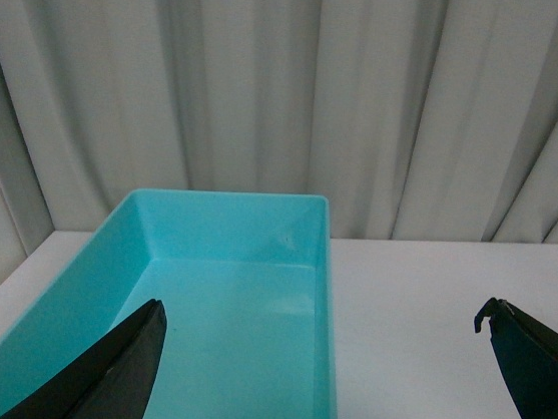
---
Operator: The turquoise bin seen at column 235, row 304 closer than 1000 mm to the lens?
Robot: Yes.
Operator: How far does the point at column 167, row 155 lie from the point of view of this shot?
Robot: 511 mm.
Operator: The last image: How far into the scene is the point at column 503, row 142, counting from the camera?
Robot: 483 mm.
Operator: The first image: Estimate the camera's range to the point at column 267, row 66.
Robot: 454 mm.
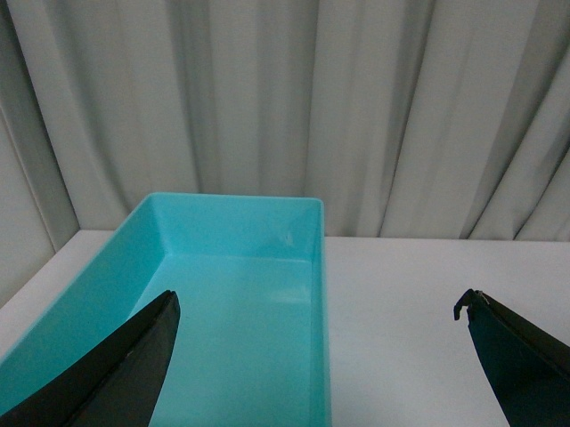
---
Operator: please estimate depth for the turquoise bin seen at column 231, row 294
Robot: 464 mm.
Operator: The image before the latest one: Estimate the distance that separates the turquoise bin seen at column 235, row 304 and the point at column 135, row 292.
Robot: 124 mm.
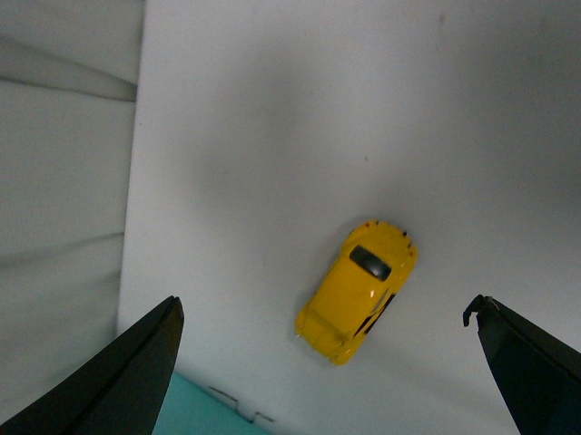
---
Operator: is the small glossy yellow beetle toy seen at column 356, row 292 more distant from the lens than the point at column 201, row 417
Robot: No.
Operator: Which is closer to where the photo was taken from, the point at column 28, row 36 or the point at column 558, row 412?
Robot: The point at column 558, row 412.
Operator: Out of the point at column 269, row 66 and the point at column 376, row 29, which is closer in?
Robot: The point at column 376, row 29.
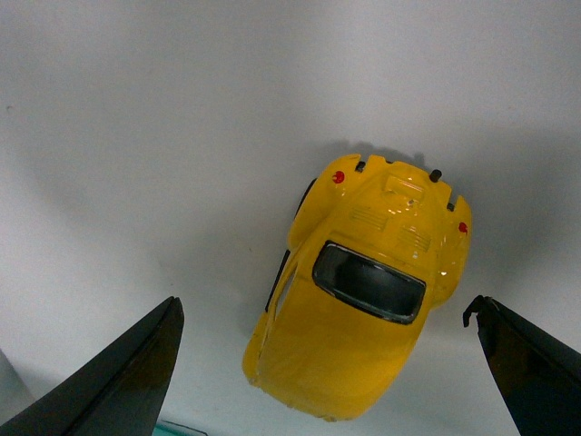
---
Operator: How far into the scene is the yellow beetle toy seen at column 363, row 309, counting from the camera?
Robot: 84 mm.
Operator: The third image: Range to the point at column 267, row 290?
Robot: 295 mm.
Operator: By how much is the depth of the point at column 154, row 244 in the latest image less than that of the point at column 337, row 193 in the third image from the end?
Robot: 396 mm.
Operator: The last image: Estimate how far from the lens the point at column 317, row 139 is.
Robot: 103 mm.
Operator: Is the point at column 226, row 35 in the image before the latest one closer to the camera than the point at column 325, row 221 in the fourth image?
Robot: No.
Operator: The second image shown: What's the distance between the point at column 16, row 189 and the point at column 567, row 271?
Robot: 779 mm.
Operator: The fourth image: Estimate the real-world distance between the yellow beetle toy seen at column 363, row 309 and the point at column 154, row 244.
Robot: 93 mm.
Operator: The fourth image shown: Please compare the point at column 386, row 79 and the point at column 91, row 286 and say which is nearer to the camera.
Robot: The point at column 386, row 79.
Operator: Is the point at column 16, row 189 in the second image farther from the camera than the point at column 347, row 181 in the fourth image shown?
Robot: Yes.
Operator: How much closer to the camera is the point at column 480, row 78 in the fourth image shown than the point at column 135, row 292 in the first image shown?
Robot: 395 mm.
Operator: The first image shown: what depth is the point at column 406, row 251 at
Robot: 557 mm.
